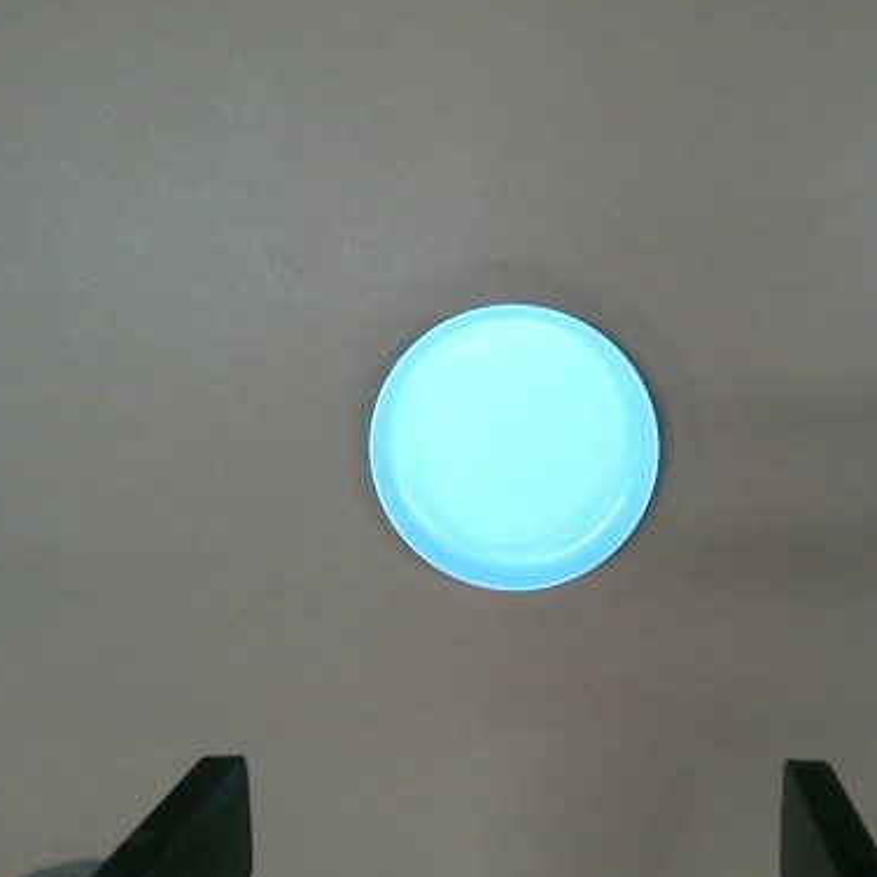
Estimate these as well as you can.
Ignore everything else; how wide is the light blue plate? 18.7 centimetres
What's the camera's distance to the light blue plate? 59.4 centimetres
